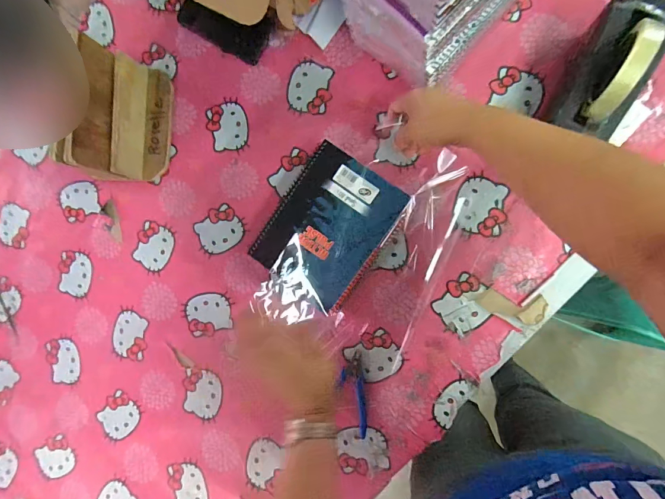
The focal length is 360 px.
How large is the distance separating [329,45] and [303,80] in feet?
0.21

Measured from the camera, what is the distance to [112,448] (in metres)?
0.63

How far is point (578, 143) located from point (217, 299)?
52.1cm

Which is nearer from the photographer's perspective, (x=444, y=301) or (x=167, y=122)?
(x=444, y=301)

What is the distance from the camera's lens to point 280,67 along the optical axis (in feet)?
1.88

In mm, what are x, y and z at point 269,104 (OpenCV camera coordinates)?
(-100, -232, 577)

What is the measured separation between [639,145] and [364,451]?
0.57 meters

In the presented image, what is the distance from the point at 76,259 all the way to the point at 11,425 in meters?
0.34

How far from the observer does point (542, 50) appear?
49.4 centimetres

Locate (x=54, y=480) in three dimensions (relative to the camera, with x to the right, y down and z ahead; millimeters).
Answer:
(-502, 417, 651)

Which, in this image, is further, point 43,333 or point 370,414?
point 43,333

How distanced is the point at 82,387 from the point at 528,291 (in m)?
0.76

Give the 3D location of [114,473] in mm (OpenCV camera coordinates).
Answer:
(-378, 387, 625)

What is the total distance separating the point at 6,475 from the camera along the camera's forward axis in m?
0.66

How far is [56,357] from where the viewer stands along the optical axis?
0.65 meters

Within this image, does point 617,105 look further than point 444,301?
No

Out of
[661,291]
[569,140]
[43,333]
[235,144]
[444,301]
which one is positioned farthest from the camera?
[43,333]

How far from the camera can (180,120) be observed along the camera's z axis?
60.6 cm

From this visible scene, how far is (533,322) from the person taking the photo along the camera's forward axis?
497 mm

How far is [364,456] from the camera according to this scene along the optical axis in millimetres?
540

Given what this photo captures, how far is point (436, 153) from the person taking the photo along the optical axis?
52.0cm

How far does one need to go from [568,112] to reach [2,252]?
947 mm

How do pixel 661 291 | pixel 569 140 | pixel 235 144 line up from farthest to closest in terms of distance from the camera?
pixel 235 144 → pixel 569 140 → pixel 661 291
